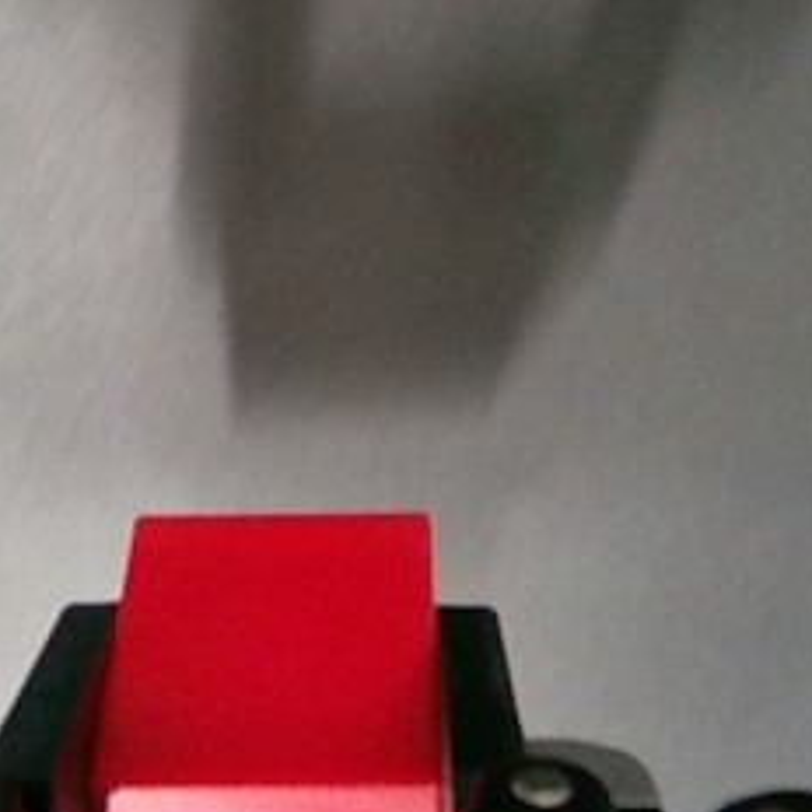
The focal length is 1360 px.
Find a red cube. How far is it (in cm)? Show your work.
Pixel: (271, 747)
Edges: (98, 735), (441, 729)
Span in the image = √((441 − 98)² + (735 − 729)²) = 343 px
Real span ≈ 3.4 cm
Distance = focal length × real span ÷ span in the image = 1360 × 3.4 ÷ 343 = 13.5 cm
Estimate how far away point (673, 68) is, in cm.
16.2
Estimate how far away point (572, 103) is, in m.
0.164
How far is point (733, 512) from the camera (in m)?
0.213
